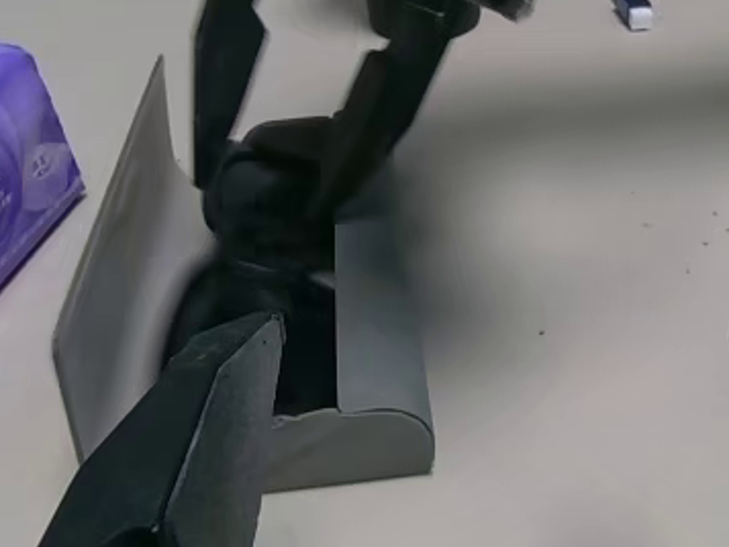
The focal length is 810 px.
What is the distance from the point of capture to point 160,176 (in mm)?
286

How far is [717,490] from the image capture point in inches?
7.56

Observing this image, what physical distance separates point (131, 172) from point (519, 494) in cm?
15.0

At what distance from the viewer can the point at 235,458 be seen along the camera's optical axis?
104 mm

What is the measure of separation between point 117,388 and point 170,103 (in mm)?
222

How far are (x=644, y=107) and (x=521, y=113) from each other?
57 millimetres

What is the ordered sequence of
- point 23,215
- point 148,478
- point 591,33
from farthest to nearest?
point 591,33 → point 23,215 → point 148,478

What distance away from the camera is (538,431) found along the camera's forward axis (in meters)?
0.21

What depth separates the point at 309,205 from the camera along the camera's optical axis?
0.27 meters

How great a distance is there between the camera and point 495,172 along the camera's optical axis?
1.077 ft

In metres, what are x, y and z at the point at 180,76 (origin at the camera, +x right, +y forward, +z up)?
(-0.096, 0.440, 0.104)

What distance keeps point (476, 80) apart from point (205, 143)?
173mm

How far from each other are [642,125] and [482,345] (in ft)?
0.53

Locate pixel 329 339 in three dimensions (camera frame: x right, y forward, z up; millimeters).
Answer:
(-10, 230, -19)

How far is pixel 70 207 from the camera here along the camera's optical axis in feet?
1.14

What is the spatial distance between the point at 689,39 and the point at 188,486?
0.41 metres

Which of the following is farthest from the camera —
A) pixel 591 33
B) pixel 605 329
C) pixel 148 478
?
pixel 591 33

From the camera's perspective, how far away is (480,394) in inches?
9.02

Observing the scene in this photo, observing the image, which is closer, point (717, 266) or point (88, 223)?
point (717, 266)

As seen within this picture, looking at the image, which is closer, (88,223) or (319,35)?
(88,223)

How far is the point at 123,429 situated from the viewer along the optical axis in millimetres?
94

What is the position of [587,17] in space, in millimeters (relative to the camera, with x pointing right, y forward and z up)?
(128, 456, 148)

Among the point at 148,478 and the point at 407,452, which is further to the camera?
the point at 407,452
